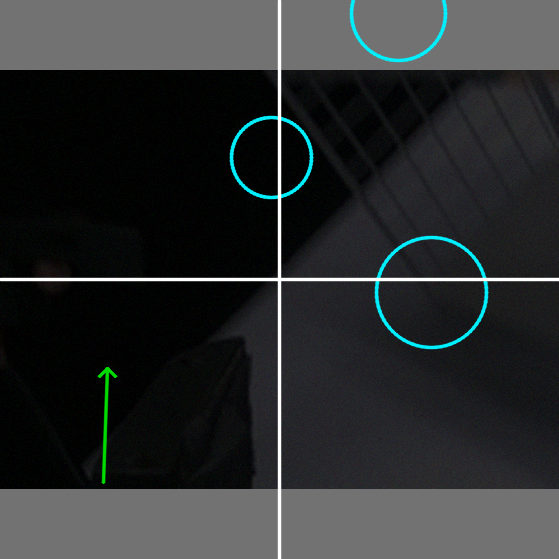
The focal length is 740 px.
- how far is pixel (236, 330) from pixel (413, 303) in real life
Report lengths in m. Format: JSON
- {"estimate_m": 0.2}
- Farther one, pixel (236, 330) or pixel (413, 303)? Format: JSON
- {"estimate": "pixel (236, 330)"}
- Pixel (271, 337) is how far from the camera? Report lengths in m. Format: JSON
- {"estimate_m": 0.6}
